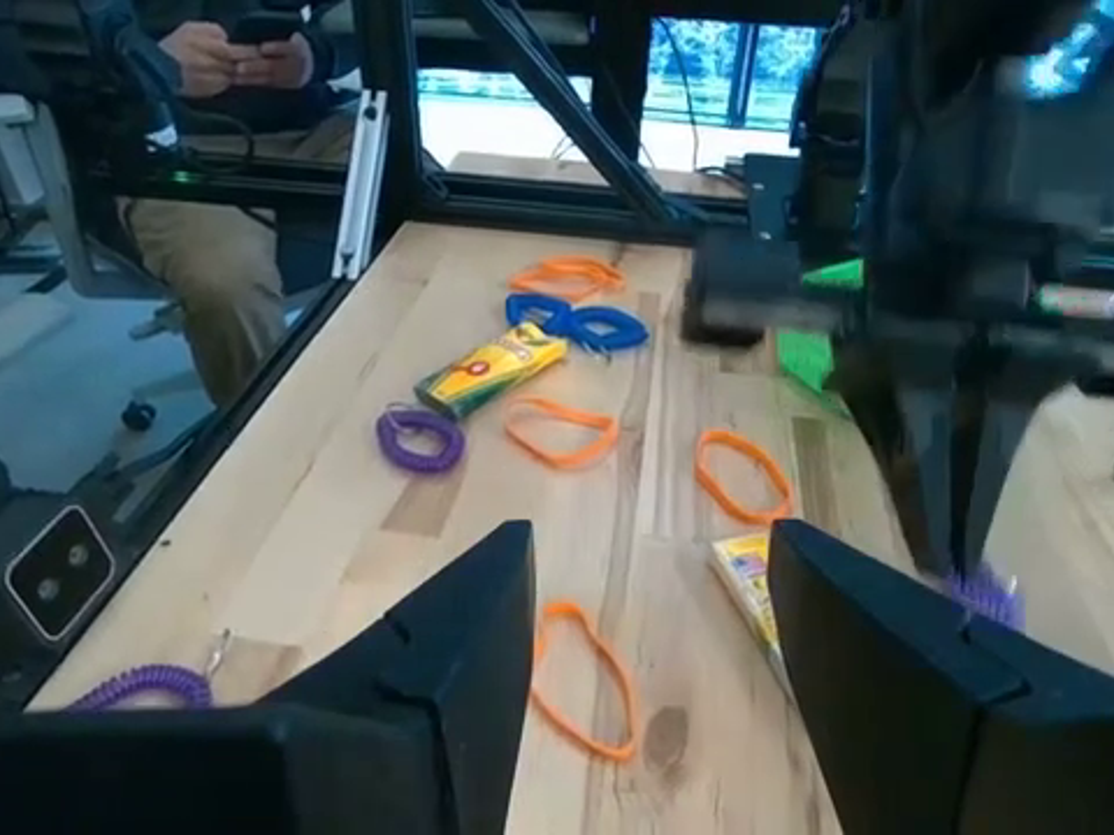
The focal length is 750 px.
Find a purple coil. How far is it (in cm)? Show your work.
Location: (170, 680)
Opposite edges: (90, 688), (209, 684)
Span in pixels = √((209 - 90)² + (688 - 684)²) = 119 px
Real span ≈ 4.5 cm
Distance from the camera = focal length · real span / span in pixels = 750 · 4.5 / 119 = 28.4 cm
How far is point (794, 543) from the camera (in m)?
0.095
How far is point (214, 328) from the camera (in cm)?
112.2
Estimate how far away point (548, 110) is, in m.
0.589
